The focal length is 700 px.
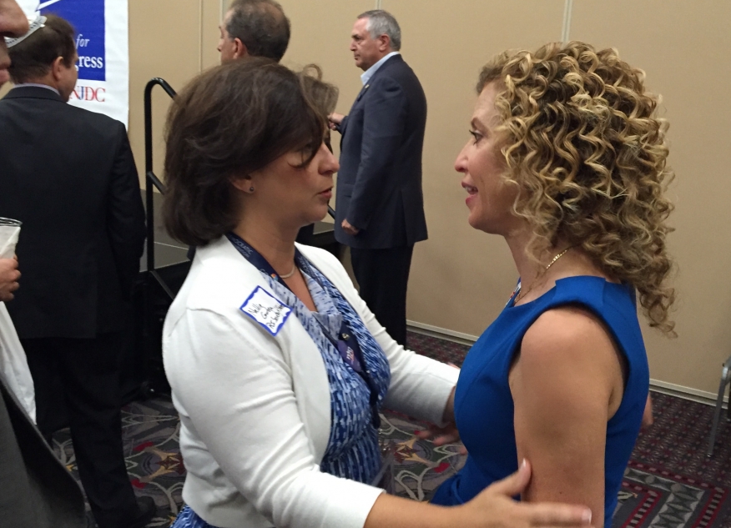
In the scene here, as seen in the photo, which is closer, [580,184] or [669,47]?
[580,184]

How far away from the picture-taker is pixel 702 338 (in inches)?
162

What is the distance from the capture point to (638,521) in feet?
9.35

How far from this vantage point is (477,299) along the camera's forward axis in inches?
191

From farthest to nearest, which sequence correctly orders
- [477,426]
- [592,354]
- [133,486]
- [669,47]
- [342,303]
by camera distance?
[669,47] > [133,486] > [342,303] > [477,426] > [592,354]

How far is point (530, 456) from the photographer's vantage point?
0.98 meters

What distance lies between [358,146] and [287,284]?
2.69 metres

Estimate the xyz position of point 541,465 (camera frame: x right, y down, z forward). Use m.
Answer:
(0.24, 0.28, 0.97)

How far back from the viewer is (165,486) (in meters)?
2.90

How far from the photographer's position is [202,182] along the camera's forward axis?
1296 mm

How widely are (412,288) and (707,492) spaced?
2.50 m

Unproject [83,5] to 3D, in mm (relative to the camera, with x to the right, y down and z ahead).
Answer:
(-2554, -2340, 6384)

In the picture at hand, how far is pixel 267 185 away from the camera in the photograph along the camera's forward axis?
132 cm

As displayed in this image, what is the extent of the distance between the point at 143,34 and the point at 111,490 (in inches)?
187

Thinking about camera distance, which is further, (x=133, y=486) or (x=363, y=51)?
(x=363, y=51)

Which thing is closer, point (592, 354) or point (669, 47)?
point (592, 354)

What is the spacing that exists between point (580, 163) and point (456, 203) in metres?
3.80

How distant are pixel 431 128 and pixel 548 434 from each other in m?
4.08

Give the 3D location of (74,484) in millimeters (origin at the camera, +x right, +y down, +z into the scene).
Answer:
(-432, 327, 1051)

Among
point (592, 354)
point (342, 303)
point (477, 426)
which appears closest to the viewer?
point (592, 354)

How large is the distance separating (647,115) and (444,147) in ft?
12.4

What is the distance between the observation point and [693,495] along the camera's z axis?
306 cm

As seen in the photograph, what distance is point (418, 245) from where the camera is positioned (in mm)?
5094
